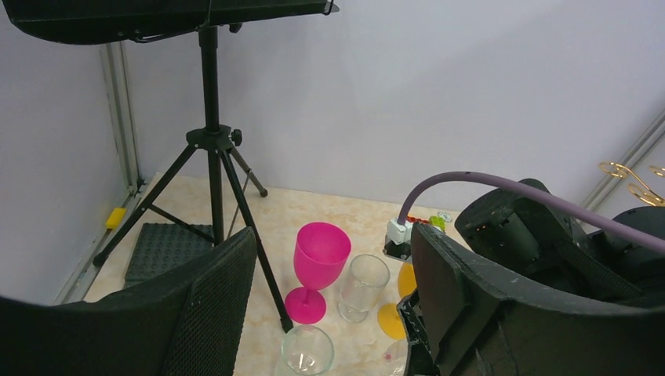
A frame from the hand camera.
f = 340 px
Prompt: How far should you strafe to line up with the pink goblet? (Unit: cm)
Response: left 1.8

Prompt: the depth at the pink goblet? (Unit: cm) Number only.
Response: 53.4

